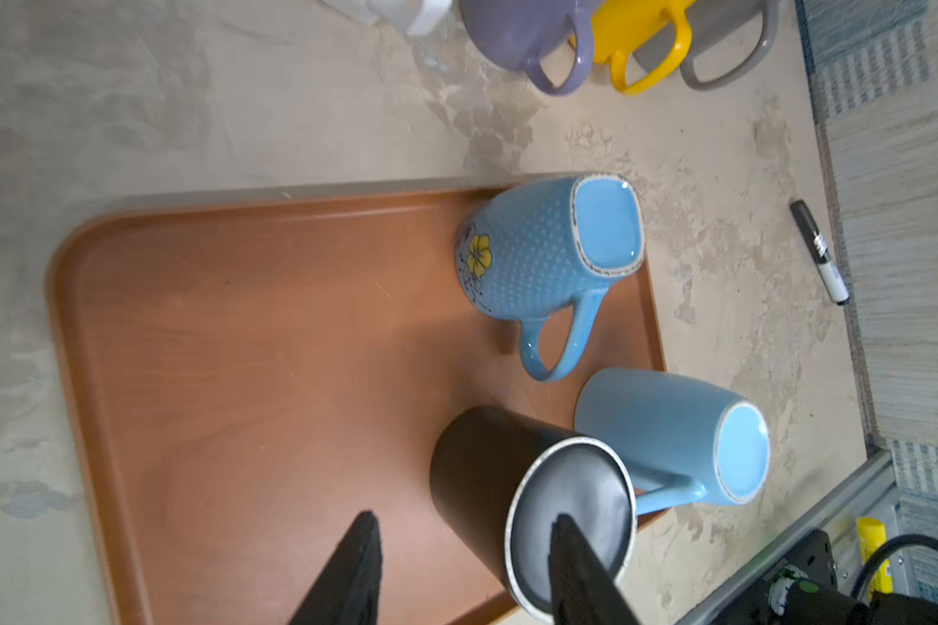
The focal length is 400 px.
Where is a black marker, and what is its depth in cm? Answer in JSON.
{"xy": [819, 252], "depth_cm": 48.2}
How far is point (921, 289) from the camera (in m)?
0.51
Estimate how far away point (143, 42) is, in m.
0.21
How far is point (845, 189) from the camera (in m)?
0.55
